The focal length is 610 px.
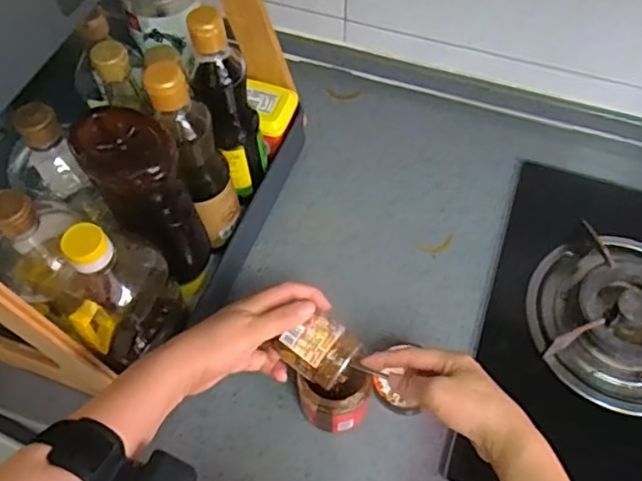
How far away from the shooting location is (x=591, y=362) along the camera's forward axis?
629 mm

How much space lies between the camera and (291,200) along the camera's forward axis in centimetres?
74.4

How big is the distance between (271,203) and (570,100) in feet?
1.33

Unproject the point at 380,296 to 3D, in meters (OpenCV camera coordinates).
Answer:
(0.067, 0.063, 0.682)

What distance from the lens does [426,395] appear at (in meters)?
0.47

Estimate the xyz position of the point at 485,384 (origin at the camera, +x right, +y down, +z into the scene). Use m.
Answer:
(0.127, 0.111, 0.466)

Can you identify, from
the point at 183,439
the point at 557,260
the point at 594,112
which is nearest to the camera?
the point at 183,439

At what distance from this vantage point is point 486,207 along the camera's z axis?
2.422 feet

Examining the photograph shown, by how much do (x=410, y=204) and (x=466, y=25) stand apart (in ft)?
0.79

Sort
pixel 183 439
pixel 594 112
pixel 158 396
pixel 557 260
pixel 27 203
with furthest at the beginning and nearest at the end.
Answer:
1. pixel 594 112
2. pixel 557 260
3. pixel 183 439
4. pixel 27 203
5. pixel 158 396

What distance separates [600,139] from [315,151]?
0.37m

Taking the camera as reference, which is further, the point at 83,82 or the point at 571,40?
the point at 571,40

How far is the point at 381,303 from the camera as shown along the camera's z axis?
678 millimetres

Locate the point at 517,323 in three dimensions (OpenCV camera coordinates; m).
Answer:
(0.210, 0.089, 0.647)

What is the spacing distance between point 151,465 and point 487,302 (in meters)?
0.41

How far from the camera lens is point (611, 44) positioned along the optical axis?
72.6 centimetres

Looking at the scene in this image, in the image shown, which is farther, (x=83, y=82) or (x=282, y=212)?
(x=282, y=212)

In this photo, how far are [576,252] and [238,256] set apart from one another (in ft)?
1.25

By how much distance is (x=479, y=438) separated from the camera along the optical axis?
447 mm

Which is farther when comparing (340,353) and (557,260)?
(557,260)

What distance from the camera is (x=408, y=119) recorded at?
0.82 m

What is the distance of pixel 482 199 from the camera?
745mm

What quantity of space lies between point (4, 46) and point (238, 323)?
254mm
